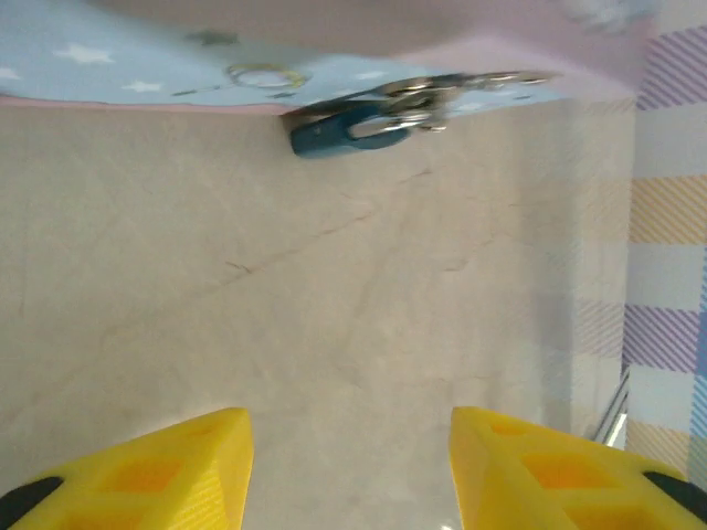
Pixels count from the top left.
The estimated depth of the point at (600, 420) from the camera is 49.3 cm.
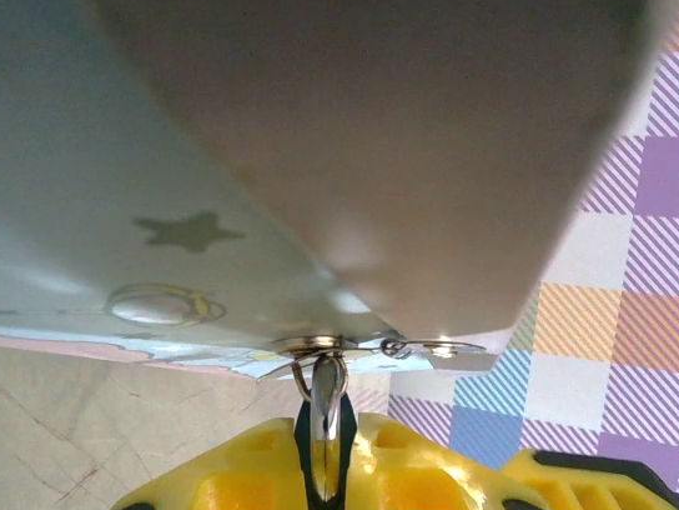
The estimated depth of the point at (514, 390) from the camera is 62.5 cm.
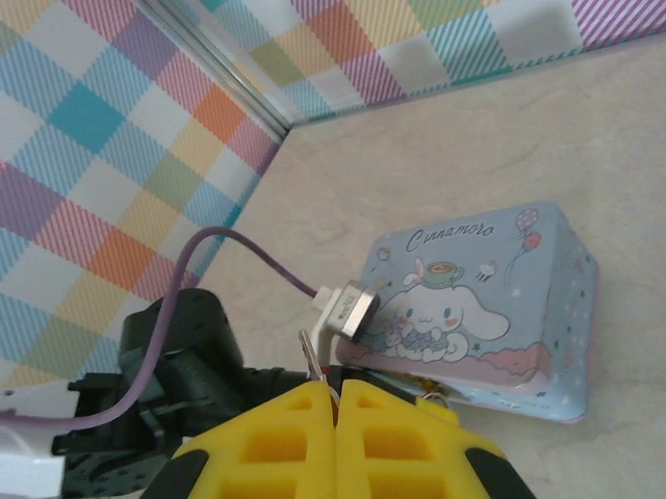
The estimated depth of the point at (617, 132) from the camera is 37.6 cm.
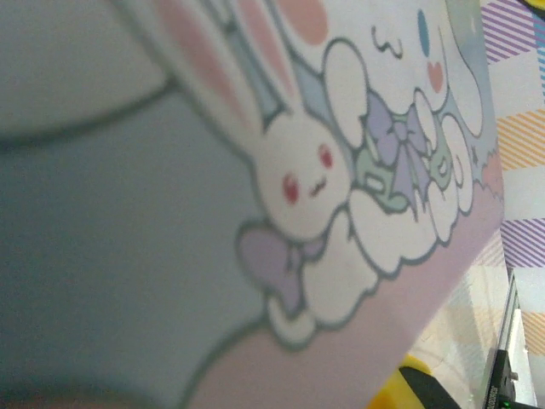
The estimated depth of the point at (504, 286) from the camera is 51.1 cm.
